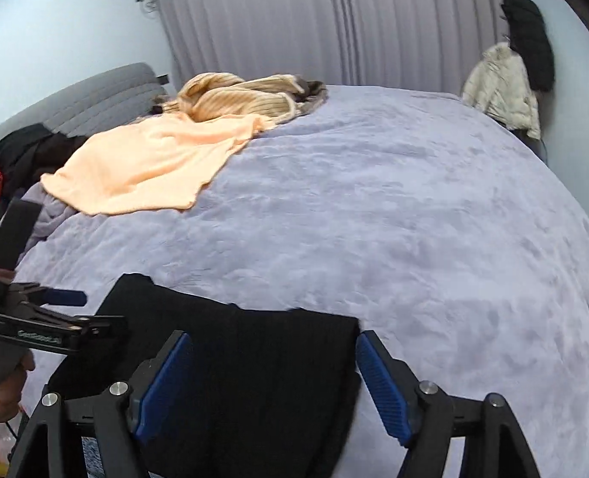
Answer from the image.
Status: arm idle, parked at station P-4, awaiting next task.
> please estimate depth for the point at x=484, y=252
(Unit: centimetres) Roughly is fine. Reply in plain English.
Looking through the camera, the point at x=484, y=252 is about 28 cm away.
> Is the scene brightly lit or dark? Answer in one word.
Bright
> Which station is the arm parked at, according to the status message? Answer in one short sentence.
The arm is parked at station P-4.
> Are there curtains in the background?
Yes, grey curtains.
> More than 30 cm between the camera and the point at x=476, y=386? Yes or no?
no
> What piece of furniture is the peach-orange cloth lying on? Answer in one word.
Bed
